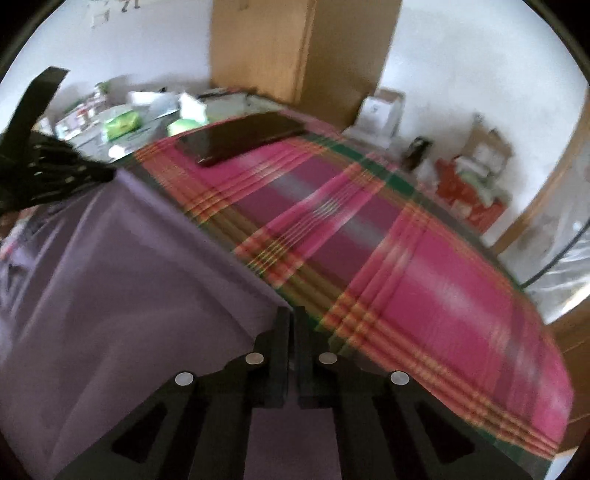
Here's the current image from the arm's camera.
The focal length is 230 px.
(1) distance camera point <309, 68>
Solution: 62.1 cm
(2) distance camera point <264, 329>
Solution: 12.1 cm
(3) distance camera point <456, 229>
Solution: 20.8 cm
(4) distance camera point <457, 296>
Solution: 15.7 cm
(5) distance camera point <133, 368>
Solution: 9.5 cm
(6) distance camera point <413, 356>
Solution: 12.6 cm
